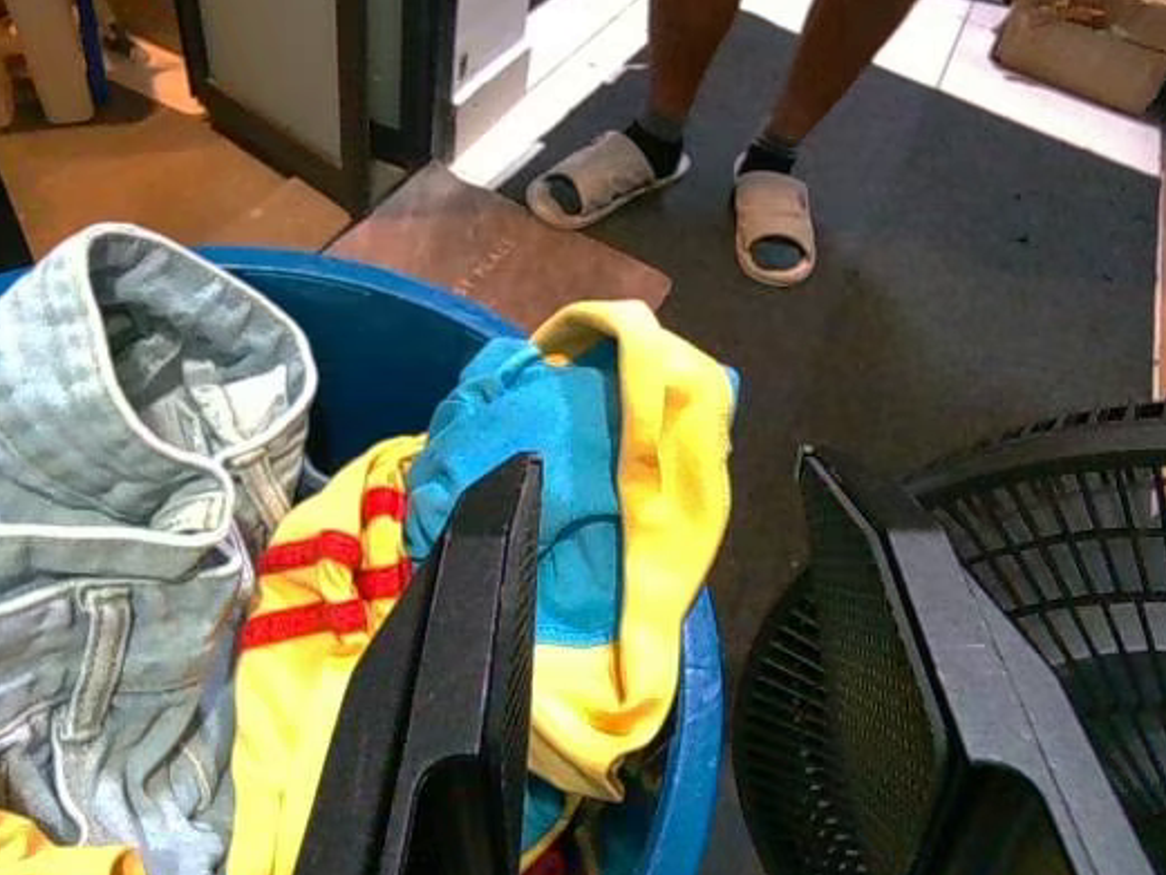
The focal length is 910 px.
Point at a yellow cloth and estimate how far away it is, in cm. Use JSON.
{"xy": [336, 547], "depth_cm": 32.6}
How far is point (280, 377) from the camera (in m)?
0.356
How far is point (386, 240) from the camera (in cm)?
115.8
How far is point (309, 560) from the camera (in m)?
0.330
